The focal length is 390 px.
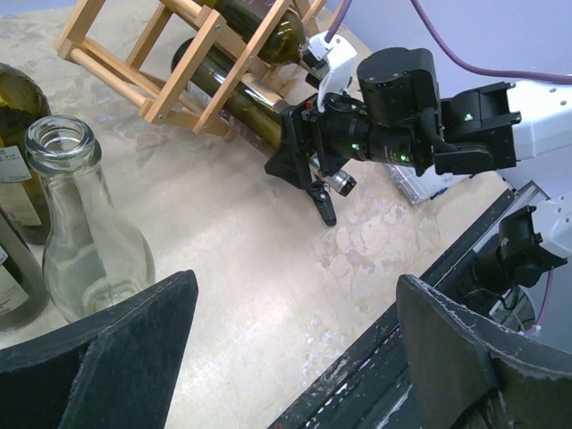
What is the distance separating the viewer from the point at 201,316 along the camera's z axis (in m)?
0.463

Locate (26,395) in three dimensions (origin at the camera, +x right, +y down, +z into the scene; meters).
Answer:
(-0.041, 0.029, 0.063)

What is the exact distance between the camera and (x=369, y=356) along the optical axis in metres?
0.490

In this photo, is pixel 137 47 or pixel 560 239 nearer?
pixel 560 239

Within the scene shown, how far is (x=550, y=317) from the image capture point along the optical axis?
59.4cm

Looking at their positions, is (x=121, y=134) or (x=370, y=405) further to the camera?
(x=121, y=134)

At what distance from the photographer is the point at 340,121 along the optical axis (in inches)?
16.80

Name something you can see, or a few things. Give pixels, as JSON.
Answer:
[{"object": "clear bottle", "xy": [87, 231]}]

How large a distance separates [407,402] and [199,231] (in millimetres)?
342

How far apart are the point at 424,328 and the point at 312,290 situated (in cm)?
41.6

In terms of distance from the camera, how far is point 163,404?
118 mm

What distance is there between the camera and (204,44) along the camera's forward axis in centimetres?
37.8

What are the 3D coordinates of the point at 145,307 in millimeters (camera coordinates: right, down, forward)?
(-37, 25, 106)

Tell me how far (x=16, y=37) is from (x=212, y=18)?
0.408 metres

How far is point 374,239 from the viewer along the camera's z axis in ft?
1.923

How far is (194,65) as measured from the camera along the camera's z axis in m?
0.388

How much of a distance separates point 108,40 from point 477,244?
70.3 centimetres

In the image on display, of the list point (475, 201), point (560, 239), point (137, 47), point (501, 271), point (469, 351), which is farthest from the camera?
point (475, 201)
